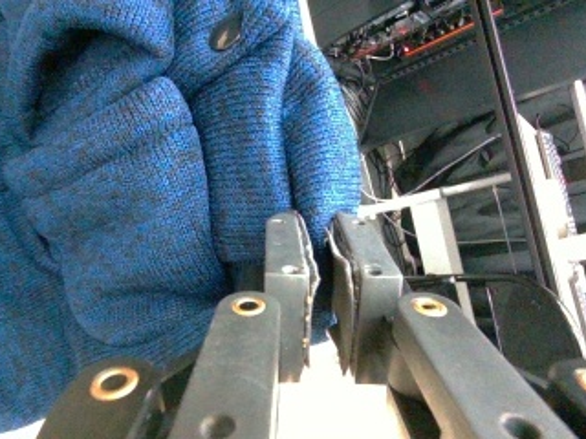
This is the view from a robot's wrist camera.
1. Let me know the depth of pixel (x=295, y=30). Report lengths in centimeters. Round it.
Somewhere near 13 cm.
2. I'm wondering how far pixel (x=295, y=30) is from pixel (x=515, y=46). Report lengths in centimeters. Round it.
Close to 191 cm.
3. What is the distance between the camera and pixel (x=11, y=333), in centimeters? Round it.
I'd say 16 cm.
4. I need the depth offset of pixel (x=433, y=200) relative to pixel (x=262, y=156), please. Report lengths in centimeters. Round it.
That's about 160 cm.
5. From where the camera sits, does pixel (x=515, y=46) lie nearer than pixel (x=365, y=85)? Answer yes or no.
yes
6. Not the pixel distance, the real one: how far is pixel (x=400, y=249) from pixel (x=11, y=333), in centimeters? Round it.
My estimate is 210 cm.
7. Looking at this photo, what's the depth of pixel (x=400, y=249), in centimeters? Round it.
Depth: 214 cm.
